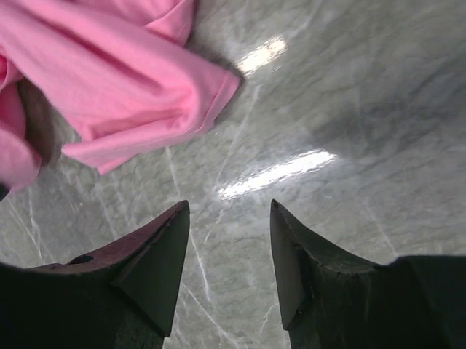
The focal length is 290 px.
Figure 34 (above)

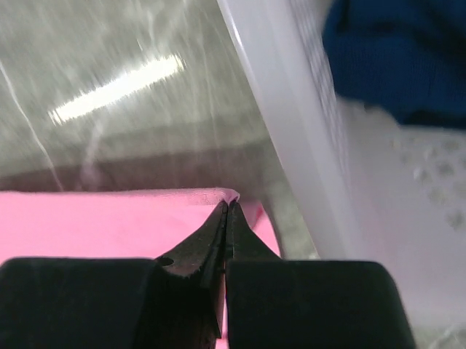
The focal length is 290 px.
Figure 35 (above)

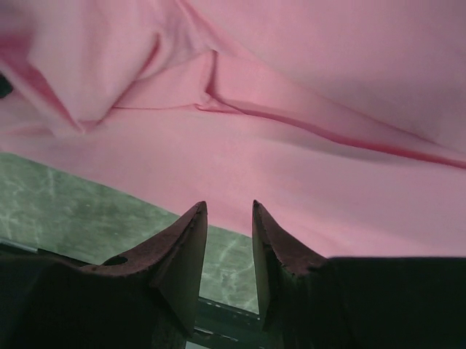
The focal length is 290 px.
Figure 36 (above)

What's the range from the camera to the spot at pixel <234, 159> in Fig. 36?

I'd estimate 0.215 m.

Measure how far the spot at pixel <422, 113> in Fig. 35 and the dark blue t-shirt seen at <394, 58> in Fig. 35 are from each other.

Around 0.037 m, point to point.

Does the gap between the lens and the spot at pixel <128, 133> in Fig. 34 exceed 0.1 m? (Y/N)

Y

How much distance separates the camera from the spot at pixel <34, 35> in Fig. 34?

The depth is 0.182 m.

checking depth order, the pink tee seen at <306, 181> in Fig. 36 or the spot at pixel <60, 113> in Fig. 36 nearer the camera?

The pink tee seen at <306, 181> in Fig. 36 is closer to the camera.

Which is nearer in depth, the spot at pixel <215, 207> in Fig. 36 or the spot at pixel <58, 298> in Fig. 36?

The spot at pixel <58, 298> in Fig. 36 is the nearer one.

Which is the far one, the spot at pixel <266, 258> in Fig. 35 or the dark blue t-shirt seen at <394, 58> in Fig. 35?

Farther: the dark blue t-shirt seen at <394, 58> in Fig. 35

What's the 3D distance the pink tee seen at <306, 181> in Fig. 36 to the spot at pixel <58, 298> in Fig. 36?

They're about 0.188 m apart.

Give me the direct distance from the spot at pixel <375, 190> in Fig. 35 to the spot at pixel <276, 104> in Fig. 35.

Roughly 0.083 m.

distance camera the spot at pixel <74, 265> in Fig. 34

Depth: 0.069 m.

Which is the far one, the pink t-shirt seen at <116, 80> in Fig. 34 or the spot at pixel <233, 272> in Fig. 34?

My answer is the spot at pixel <233, 272> in Fig. 34.

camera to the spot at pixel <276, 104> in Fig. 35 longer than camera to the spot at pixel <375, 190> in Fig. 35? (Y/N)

N

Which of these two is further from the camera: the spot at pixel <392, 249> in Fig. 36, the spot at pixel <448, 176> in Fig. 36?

That would be the spot at pixel <392, 249> in Fig. 36.

